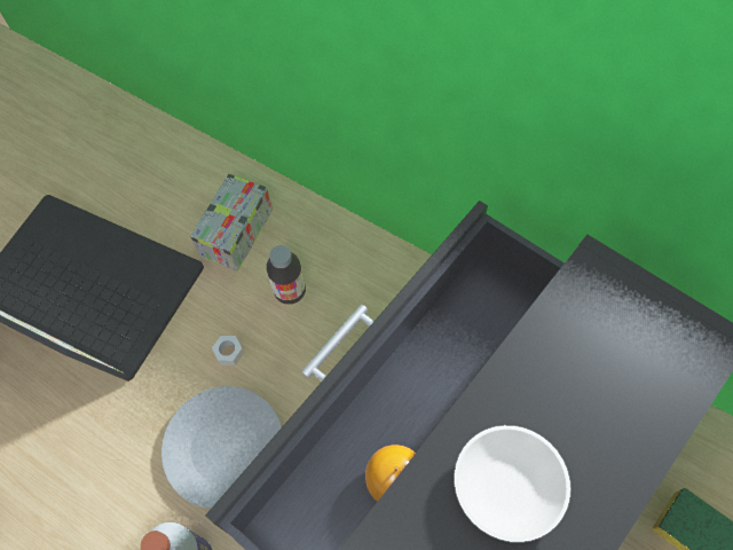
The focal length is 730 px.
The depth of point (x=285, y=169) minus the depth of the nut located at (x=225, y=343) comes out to 39.0 centimeters.
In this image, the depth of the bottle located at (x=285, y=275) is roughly 104.2 centimeters.
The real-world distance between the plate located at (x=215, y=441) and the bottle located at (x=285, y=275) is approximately 25.2 centimeters.
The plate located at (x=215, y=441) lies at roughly 102.1 centimeters from the camera.
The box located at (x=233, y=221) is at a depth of 110.7 centimeters.
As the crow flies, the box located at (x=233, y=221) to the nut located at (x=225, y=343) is 18.4 centimeters.
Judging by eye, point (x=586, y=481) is 68.2 centimeters from the camera.
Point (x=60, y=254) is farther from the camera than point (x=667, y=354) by 41.7 centimeters.
